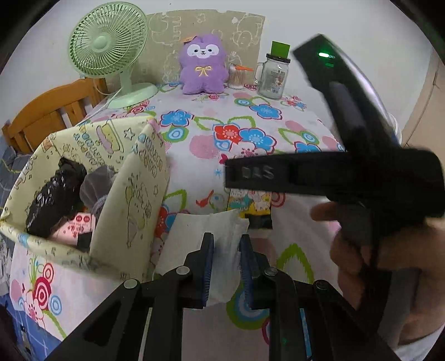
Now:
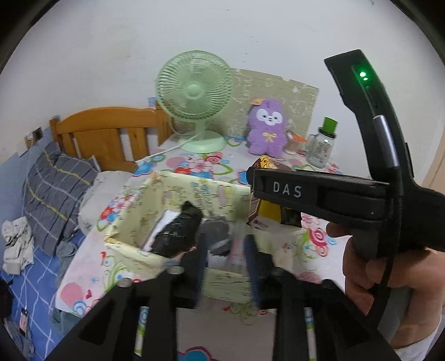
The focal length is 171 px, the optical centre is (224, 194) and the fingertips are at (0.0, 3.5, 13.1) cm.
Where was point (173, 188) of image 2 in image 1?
[63, 148]
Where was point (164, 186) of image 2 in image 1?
[57, 150]
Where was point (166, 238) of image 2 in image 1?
[38, 209]
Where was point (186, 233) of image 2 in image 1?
[55, 198]
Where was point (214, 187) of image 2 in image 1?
[94, 131]
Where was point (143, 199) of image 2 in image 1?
[33, 170]
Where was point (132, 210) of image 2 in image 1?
[21, 186]
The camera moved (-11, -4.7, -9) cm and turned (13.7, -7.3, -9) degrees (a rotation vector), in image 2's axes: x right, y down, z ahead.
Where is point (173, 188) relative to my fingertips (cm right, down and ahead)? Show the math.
In image 1: (63, 148)
Lens distortion: too large to triangulate
Depth by eye ≈ 29.0 cm
Right of the camera ≈ -8.9 cm
Down from the camera ≈ -1.0 cm
Offset = (right, down, depth) - fingertips = (-8.9, -1.0, 29.0) - (0.0, 3.5, 13.1) = (-8.9, -4.5, 15.9) cm
Would closing now pinch that exact spot? no
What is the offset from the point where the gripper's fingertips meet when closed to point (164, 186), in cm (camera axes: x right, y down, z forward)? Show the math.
In image 1: (57, 150)
Lens distortion: too large to triangulate
Depth by eye ≈ 29.3 cm
Right of the camera ≈ -10.7 cm
Down from the camera ≈ -1.3 cm
Offset = (right, down, depth) - fingertips = (-10.7, -1.3, 29.3) - (0.0, 3.5, 13.1) = (-10.7, -4.8, 16.2) cm
Would closing now pinch that exact spot? no
